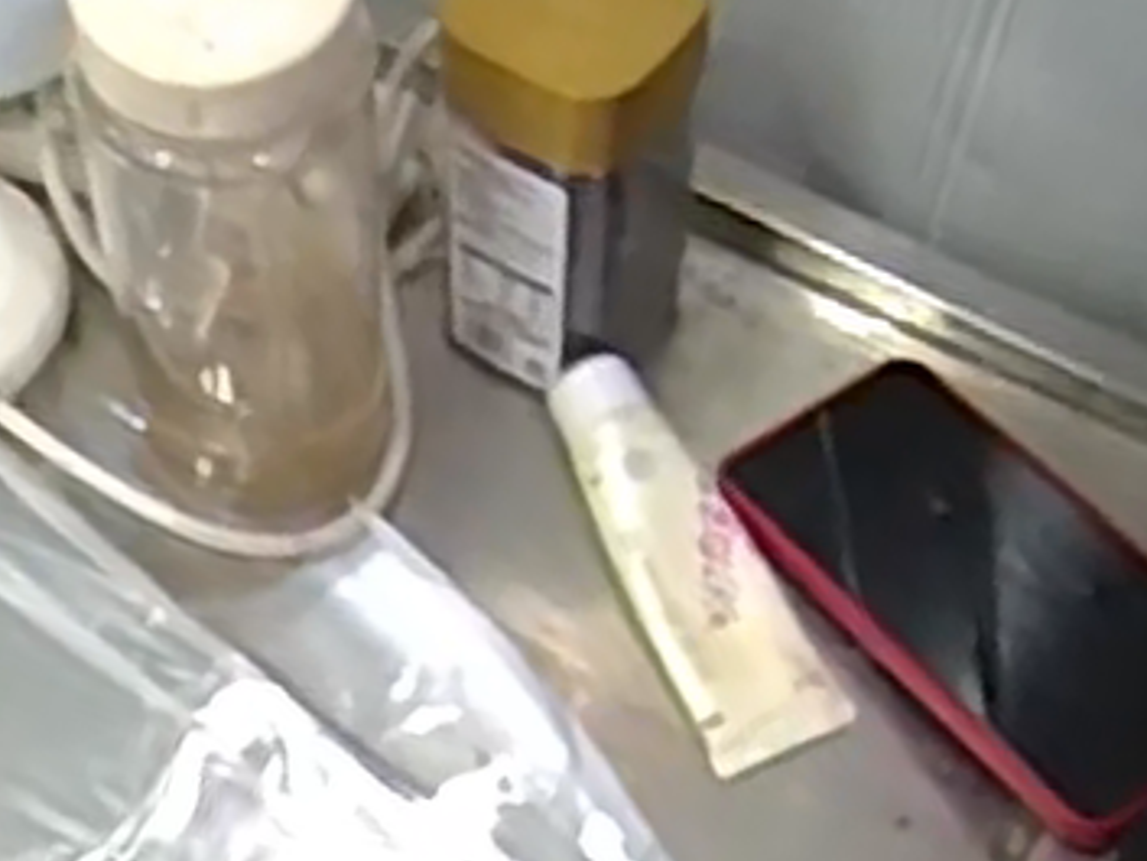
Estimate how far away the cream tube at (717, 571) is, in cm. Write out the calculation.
Edges: (583, 359), (792, 753)
Real size ≈ 13.2 cm
Size in pixels = sqrt((792 - 583)^2 + (753 - 359)^2) = 446 px
Focal length ≈ 2260 px
Distance = focal length * real size / size in pixels = 2260 * 13.2 / 446 = 66.9 cm
